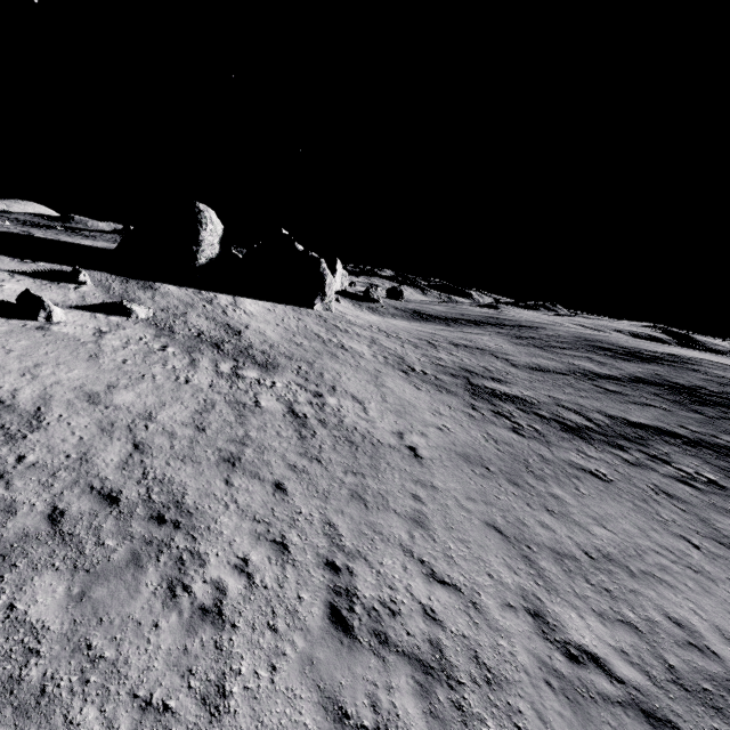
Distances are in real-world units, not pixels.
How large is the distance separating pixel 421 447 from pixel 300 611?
356 inches

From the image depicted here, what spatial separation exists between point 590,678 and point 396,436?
9754mm

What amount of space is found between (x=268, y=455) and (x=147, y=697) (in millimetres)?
7081

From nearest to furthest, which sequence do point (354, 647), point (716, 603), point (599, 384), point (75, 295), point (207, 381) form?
point (354, 647) < point (716, 603) < point (207, 381) < point (75, 295) < point (599, 384)

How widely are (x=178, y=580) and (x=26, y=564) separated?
264 centimetres

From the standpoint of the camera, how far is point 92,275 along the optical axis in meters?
24.9

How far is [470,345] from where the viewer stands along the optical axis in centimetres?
4172

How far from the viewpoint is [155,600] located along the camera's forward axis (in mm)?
6621

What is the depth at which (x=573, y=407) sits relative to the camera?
2466 centimetres

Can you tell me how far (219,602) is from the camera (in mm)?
6879

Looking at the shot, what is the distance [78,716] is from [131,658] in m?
0.83

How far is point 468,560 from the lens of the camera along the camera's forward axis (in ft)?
31.1

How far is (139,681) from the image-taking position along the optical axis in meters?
5.42

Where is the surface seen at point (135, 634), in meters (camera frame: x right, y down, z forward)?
(-3.78, 4.44, 6.00)

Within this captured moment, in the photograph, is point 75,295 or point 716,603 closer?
point 716,603

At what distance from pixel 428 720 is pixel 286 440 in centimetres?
894

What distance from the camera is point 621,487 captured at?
15.0m

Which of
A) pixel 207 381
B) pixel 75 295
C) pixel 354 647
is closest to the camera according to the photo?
pixel 354 647

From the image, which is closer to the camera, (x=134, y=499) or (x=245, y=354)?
(x=134, y=499)

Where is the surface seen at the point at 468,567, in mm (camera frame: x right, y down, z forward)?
(2609, 5118, 9227)

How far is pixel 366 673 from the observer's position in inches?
247

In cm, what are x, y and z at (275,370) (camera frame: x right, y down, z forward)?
(-497, 28, 2025)

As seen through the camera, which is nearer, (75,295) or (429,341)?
(75,295)
